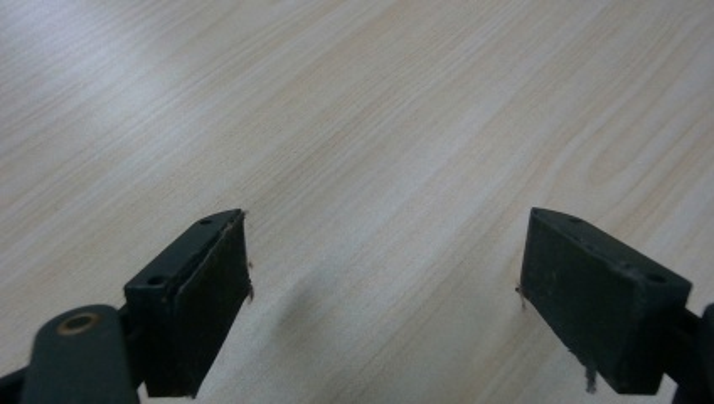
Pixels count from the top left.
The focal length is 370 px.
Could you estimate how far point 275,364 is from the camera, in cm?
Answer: ~11.3 centimeters
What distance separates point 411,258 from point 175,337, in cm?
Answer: ~7.9 centimeters
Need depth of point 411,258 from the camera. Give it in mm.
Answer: ~125 millimeters
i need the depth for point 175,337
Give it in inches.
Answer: ~2.5 inches
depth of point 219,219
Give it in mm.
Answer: ~88 millimeters
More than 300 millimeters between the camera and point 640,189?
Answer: Nope
